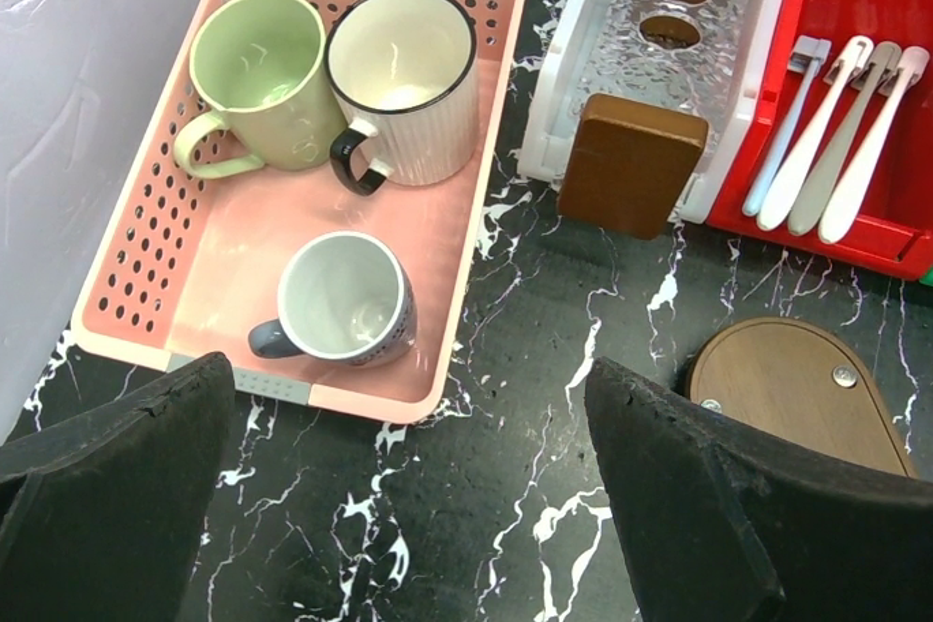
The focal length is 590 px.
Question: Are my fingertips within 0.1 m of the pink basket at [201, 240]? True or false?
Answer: false

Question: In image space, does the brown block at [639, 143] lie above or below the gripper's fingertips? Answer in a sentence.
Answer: The brown block at [639, 143] appears above the gripper's fingertips in the image.

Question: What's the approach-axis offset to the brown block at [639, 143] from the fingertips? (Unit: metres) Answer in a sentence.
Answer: Projected onto the approach axis, the distance from the fingertips to the brown block at [639, 143] comes to 0.159 m.

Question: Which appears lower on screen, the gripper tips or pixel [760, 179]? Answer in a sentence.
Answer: In the image, the gripper tips appear lower than pixel [760, 179].

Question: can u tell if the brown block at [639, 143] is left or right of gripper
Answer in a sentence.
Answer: Compared with the jaws, the brown block at [639, 143] is off to the right.

